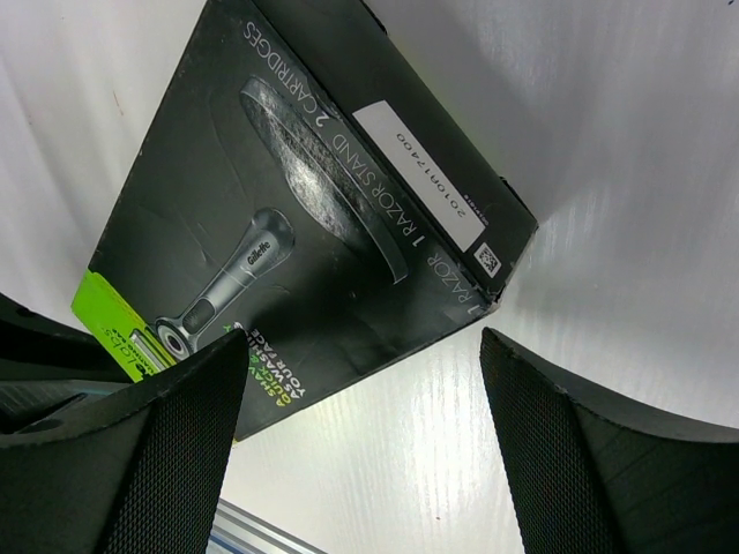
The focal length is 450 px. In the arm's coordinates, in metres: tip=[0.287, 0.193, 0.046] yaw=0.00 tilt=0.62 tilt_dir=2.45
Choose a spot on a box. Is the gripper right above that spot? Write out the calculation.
Box: pixel (306, 207)
Spot straight below the gripper: (361, 340)
Error right in the image ≈ -0.004 m
Error up in the image ≈ 0.051 m
Image right, in the arm's axes = (cos(yaw), sin(yaw)) = (cos(0.00), sin(0.00)) = (1.000, 0.000)
Image up, in the arm's axes = (-sin(yaw), cos(yaw)) = (0.000, 1.000)
Move = error right * image right + error up * image up = -0.004 * (1.000, 0.000) + 0.051 * (0.000, 1.000) = (-0.004, 0.051) m
Goal = tip + move = (0.287, 0.193) + (-0.004, 0.051) = (0.283, 0.244) m
Distance to move = sqrt((-0.004)^2 + 0.051^2) = 0.051 m
Lined up (within 0.02 m)? 0.051 >= 0.02, so no
